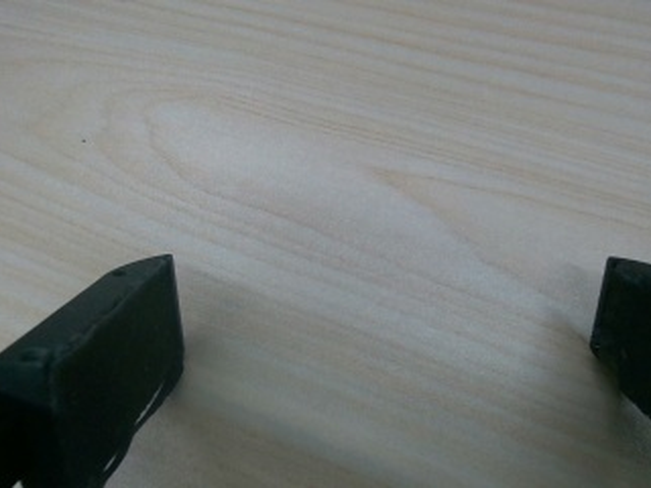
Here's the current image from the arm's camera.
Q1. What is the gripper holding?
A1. Nothing; its jaws are open and empty.

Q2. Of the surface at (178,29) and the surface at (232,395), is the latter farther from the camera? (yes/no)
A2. no

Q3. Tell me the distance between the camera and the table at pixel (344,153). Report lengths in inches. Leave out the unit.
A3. 4.8

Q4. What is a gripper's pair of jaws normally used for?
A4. They are used to grasp and hold objects.

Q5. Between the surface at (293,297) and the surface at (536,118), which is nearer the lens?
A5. surface at (293,297)

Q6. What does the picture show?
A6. Two dark gripper jaws are spread apart over a bare, pale wood-grain surface.

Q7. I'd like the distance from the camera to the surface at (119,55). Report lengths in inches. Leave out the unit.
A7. 5.7

